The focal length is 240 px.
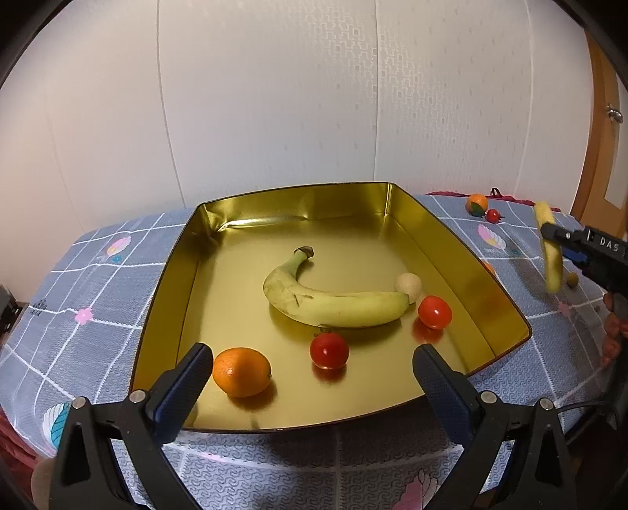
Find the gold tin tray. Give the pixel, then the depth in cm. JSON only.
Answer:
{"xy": [471, 251], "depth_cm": 19.0}

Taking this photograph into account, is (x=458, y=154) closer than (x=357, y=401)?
No

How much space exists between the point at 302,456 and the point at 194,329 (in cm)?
14.5

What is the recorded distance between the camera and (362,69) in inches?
11.63

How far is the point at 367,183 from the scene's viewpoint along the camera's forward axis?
315 millimetres

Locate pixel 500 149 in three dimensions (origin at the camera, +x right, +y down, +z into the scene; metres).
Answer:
(0.426, -0.281, 0.365)

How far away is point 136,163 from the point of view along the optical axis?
37.4 centimetres

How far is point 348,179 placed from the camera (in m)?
0.44

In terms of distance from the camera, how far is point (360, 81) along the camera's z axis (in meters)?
0.31

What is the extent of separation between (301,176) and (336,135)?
0.340ft

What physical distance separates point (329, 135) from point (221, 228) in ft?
0.82

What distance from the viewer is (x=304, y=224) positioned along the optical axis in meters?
0.33

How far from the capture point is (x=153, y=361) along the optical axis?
13.8cm

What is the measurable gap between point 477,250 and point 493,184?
30.4cm

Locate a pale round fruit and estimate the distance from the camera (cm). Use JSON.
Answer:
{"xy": [408, 285], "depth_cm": 20.7}

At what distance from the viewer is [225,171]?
41.6 cm

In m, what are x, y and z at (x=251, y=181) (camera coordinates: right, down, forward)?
(-0.116, -0.179, 0.433)

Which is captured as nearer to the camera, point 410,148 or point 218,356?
point 218,356

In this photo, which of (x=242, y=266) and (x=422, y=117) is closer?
(x=242, y=266)
